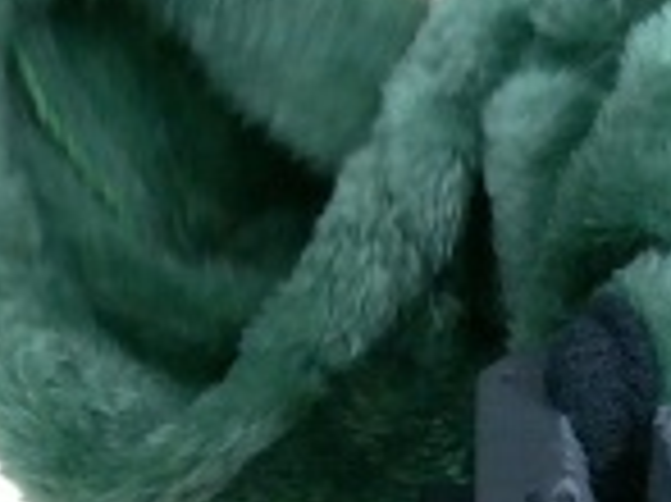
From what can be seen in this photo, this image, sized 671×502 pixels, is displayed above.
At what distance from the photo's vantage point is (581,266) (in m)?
0.099

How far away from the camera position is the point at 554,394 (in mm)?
92

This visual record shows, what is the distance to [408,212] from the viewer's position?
110mm

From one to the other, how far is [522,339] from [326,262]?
0.023m

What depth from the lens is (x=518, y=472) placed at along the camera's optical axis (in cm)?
8.0

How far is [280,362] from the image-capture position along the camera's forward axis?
4.40 inches

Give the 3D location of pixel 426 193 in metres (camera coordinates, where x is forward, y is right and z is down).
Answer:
(0.108, 0.010, -0.006)

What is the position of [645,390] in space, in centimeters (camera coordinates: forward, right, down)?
(8.8, 2.9, 1.3)

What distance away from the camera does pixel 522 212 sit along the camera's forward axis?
4.03 inches

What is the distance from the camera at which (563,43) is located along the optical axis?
10.1 centimetres

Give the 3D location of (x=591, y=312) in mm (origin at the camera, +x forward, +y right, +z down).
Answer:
(92, 24, 6)

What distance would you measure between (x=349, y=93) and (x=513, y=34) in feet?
0.138

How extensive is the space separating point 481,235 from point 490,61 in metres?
0.025

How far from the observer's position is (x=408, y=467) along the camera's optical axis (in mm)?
124

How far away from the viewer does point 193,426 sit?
12.2 centimetres

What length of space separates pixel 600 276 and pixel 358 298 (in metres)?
0.028
